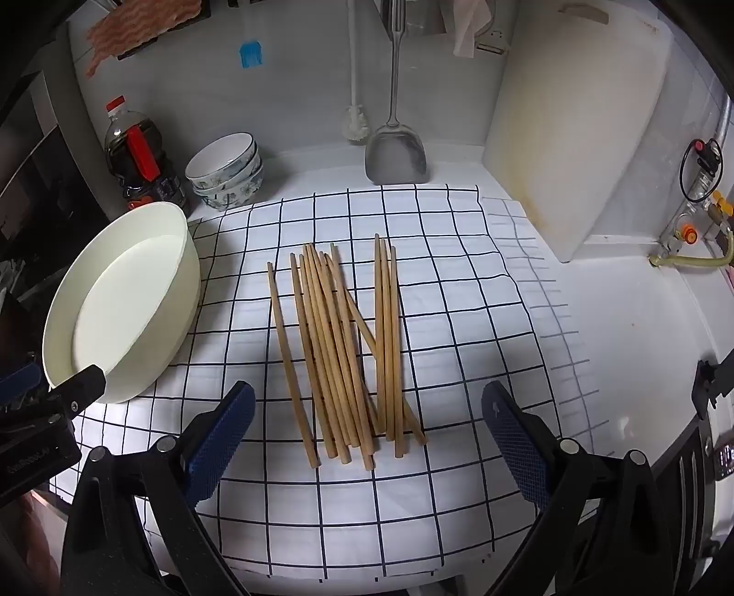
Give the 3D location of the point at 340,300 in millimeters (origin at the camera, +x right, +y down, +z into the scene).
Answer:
(-29, -13, 290)

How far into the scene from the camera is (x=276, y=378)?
251 millimetres

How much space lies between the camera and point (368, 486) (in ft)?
0.654

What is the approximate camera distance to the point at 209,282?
0.312m

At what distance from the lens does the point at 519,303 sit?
0.937 ft

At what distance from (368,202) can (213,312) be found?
240mm

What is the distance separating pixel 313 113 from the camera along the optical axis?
35.9 centimetres

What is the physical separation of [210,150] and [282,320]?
312mm

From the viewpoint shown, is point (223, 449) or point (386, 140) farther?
point (386, 140)

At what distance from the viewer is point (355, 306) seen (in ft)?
0.940

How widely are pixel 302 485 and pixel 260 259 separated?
0.259m

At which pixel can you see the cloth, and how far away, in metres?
[459, 321], 0.280 metres

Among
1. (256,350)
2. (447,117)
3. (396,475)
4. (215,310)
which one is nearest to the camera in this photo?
(396,475)

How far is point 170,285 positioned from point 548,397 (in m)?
0.378

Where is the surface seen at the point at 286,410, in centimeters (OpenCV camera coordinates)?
(-7.3, 8.7, 23.5)

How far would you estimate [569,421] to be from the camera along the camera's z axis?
21.6 centimetres

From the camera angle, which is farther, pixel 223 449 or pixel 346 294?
pixel 346 294

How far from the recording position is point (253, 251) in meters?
0.335
